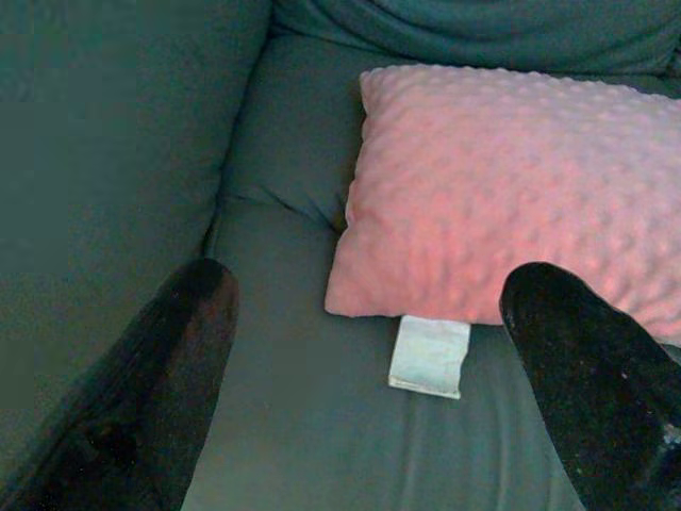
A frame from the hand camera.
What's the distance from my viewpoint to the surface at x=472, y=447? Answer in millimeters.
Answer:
267 millimeters
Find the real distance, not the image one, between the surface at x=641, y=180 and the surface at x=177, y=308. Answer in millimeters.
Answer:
317 millimeters
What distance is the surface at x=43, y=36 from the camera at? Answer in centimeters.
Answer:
21.7 centimeters
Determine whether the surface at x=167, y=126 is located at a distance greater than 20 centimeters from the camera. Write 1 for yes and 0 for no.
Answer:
1
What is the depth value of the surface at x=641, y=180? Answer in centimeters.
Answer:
28.7 centimeters
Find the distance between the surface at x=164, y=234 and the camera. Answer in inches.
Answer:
10.3 inches
